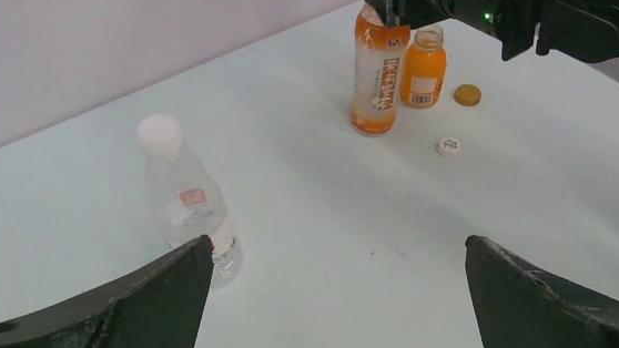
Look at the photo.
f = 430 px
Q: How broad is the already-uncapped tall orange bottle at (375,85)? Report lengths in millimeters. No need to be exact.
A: Something like 57 millimeters.
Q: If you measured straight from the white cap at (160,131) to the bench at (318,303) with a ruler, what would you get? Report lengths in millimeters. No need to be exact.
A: Around 251 millimeters.
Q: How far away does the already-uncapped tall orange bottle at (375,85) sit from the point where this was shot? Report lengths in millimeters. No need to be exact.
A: Around 550 millimeters.
